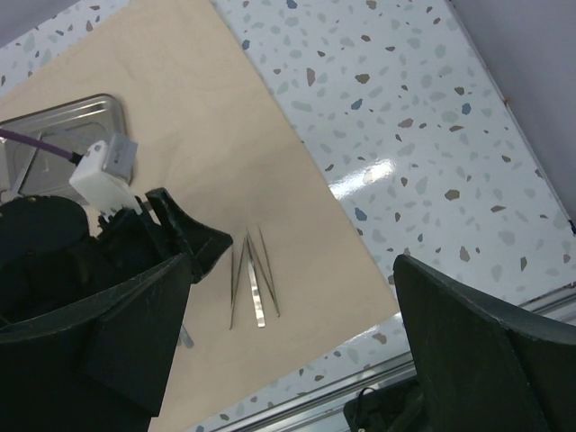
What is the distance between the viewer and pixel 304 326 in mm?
485

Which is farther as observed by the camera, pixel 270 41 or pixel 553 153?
pixel 270 41

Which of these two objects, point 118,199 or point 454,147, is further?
point 454,147

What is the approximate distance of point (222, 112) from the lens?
520mm

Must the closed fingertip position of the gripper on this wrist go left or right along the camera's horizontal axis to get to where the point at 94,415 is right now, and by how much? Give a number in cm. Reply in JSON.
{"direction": "left", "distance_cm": 4.4}

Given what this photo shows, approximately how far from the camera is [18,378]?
5.7 cm

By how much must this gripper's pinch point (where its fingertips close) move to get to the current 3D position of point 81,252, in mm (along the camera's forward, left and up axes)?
(92, 146, -3)

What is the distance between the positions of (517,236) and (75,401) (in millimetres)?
504

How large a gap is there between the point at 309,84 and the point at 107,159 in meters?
0.309

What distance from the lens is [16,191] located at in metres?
0.566

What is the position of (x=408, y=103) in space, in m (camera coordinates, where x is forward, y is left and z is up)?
(0.482, -0.154, 0.162)

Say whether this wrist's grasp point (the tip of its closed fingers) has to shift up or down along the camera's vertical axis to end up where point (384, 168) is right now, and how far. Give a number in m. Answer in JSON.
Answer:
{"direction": "up", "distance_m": 0.090}

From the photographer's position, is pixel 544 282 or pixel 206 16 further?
pixel 206 16

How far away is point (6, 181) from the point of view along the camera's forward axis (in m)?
0.569

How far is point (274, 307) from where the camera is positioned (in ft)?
1.616

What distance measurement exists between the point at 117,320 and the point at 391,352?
0.442 metres

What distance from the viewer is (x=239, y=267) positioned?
50.3cm

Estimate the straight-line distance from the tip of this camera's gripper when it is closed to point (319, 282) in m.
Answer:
0.344

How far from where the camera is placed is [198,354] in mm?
505

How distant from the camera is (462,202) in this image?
1.523 feet

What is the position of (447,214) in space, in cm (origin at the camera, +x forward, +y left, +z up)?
(46.6, -20.1, 0.9)

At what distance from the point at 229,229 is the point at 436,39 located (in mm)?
390

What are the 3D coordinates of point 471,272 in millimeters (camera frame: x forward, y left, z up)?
(458, -229, -66)

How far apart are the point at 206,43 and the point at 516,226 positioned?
1.663ft

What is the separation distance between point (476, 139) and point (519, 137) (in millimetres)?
53

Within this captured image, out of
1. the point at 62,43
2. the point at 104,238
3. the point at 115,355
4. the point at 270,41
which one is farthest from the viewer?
the point at 62,43

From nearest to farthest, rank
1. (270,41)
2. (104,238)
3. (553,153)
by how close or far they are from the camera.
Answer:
(104,238), (553,153), (270,41)
